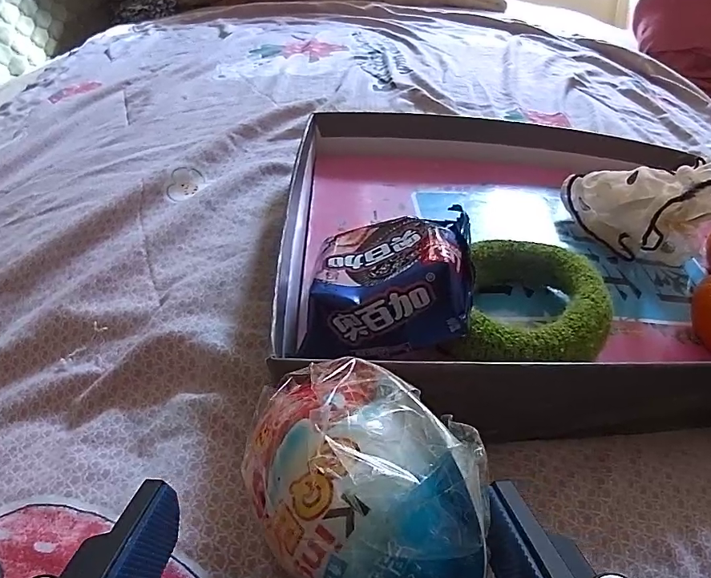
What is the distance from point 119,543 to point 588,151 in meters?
0.362

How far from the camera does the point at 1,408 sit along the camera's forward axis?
156 mm

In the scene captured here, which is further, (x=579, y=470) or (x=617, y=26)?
(x=617, y=26)

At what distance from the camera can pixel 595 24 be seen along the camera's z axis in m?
1.151

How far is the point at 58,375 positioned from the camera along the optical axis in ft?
0.558

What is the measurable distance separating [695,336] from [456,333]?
132 mm

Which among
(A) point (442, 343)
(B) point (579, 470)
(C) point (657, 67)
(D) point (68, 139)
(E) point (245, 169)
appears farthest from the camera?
(C) point (657, 67)

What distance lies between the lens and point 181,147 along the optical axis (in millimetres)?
335

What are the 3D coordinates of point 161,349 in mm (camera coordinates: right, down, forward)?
(-74, 22, 179)

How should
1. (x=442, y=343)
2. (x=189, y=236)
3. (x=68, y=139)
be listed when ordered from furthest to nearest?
(x=68, y=139) → (x=189, y=236) → (x=442, y=343)

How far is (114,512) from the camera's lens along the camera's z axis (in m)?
0.125

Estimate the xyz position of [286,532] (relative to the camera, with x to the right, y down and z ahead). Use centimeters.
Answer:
(-1.4, 4.9, 9.1)

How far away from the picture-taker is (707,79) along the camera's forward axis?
2.154 ft

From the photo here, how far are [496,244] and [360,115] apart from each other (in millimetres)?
155

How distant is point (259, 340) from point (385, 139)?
191 millimetres

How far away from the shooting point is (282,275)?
0.173m

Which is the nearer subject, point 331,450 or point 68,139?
point 331,450

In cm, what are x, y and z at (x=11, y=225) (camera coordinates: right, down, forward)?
(-21.6, -4.8, 25.8)

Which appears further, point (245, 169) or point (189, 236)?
point (245, 169)

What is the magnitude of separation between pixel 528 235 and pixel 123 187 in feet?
0.790

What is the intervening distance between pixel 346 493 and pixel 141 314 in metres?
0.143

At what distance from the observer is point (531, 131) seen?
0.323 m

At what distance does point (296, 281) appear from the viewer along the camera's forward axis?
0.194m
